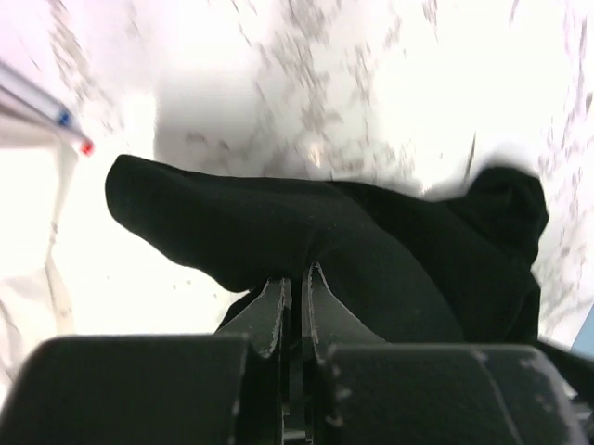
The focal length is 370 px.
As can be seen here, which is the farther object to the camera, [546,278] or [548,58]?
[546,278]

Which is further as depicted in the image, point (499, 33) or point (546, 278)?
point (546, 278)

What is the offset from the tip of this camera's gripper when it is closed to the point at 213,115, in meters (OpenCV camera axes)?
(-0.065, -0.100, 0.122)

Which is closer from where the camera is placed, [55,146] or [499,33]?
[55,146]

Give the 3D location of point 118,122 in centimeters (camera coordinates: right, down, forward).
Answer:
(-13.2, -7.3, 25.9)

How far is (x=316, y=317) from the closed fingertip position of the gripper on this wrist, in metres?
0.06

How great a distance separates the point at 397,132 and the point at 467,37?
0.299ft

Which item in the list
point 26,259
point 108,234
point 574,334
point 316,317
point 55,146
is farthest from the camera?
point 574,334

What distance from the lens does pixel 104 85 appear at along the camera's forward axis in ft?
0.81

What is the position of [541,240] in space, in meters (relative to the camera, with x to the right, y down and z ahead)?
(0.259, 0.018, 0.389)

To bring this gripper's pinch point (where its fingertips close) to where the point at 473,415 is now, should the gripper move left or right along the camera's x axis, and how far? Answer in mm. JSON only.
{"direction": "right", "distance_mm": 17}

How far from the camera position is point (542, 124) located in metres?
0.34

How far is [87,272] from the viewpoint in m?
0.29

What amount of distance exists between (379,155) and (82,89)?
229 millimetres

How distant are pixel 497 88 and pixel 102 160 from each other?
32.8cm

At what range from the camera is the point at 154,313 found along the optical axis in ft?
1.06

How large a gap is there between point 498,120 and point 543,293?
8.92 inches

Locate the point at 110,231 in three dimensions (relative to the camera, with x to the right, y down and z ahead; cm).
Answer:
(-15.2, 0.6, 28.6)

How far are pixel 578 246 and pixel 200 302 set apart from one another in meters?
0.41

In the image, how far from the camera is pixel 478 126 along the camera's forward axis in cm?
32.2

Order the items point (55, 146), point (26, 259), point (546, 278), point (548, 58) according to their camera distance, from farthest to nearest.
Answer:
point (546, 278)
point (548, 58)
point (26, 259)
point (55, 146)

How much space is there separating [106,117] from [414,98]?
0.24 metres

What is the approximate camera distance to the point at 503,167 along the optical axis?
1.126ft

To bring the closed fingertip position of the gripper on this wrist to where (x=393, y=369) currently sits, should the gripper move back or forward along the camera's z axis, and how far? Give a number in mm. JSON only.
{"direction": "back", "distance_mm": 115}

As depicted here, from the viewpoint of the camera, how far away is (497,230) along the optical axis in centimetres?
35.0

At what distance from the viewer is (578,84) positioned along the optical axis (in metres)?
0.33

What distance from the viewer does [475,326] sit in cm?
34.4
